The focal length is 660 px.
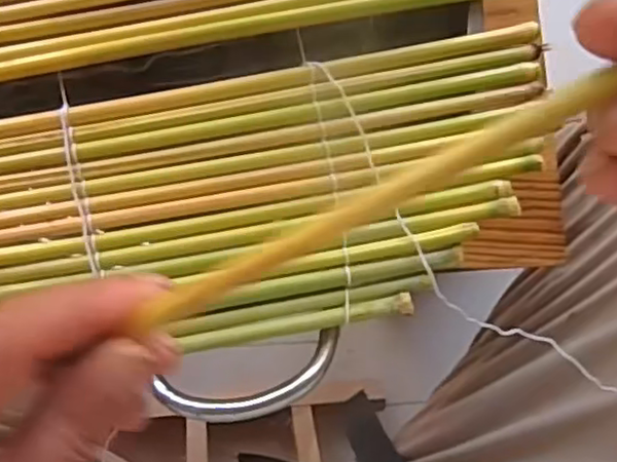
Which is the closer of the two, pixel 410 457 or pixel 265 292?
pixel 265 292

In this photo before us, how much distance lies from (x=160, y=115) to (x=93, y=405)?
14.1 centimetres

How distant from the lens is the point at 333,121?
277mm

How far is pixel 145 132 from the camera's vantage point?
0.273m

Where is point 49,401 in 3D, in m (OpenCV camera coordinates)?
(-0.065, 0.042, 0.166)

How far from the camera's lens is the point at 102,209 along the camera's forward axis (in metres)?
0.266

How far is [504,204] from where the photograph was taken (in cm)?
28.1

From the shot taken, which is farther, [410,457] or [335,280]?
[410,457]

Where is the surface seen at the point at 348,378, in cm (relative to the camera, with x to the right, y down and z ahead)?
(4.1, 16.6, 80.4)

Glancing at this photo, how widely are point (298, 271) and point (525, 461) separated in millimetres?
191

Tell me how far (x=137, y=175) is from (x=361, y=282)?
0.102 metres

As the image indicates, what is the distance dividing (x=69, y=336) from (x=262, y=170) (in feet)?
0.434

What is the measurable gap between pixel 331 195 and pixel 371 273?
3.5 centimetres

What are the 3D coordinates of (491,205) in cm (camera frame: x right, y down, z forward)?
(7.3, -1.2, 28.1)

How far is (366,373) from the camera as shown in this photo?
2.634ft

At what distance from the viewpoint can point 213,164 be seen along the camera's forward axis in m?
0.279

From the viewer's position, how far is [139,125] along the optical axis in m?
0.272

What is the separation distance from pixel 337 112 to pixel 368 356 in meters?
0.565

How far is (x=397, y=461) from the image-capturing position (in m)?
0.416

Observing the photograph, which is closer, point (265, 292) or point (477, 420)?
point (265, 292)

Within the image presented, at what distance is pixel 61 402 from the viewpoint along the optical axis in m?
0.167
